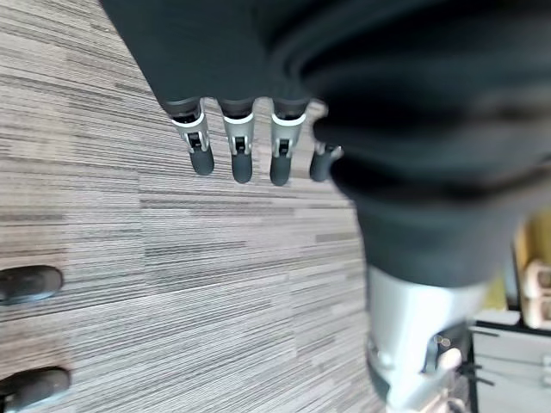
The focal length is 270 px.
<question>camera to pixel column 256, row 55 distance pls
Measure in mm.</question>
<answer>64 mm</answer>
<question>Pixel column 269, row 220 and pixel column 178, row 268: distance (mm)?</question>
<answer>286 mm</answer>
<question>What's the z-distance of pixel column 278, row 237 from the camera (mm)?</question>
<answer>805 mm</answer>
